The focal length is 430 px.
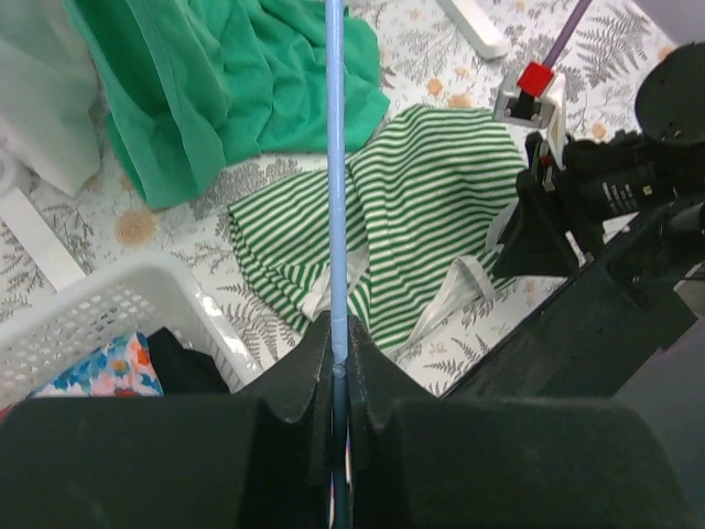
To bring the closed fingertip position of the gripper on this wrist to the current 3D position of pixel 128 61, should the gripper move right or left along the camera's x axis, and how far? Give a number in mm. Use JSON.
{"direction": "left", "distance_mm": 135}

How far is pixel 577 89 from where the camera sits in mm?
562

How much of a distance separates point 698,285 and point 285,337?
1.627 feet

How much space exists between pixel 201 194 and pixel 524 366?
394 millimetres

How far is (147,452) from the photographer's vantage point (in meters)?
0.031

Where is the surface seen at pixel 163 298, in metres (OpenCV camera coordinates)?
(-0.157, 0.026, 0.374)

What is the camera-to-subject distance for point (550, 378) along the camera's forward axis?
46.7 centimetres

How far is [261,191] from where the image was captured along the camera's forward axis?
45.3cm

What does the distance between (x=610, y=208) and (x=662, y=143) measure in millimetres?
85

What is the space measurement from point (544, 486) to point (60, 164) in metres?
0.446

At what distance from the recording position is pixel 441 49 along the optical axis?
551mm

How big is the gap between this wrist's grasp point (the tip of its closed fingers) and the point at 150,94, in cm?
24.7

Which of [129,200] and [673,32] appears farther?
[673,32]

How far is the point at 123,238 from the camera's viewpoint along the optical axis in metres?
0.448

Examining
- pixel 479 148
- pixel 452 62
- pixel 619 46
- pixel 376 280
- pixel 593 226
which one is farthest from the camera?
pixel 619 46

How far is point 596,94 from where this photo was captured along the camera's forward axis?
1.851ft

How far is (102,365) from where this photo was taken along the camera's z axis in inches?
13.99

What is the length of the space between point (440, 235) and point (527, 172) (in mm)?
129

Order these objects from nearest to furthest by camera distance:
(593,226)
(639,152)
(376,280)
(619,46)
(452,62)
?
1. (639,152)
2. (593,226)
3. (376,280)
4. (452,62)
5. (619,46)

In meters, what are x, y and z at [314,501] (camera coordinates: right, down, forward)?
(-0.005, 0.036, 0.066)

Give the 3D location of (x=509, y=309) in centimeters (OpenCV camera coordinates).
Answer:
(18.4, 4.5, 47.9)

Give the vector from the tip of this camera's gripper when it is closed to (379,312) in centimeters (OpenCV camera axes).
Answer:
(3.5, 2.3, 25.7)

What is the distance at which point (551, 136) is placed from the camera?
0.313 m

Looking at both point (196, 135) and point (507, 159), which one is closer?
point (196, 135)

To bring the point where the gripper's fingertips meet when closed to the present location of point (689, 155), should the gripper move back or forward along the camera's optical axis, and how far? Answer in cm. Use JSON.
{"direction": "forward", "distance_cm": 10.5}

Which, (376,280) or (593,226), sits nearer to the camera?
(593,226)

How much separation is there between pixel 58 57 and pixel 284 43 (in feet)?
0.779
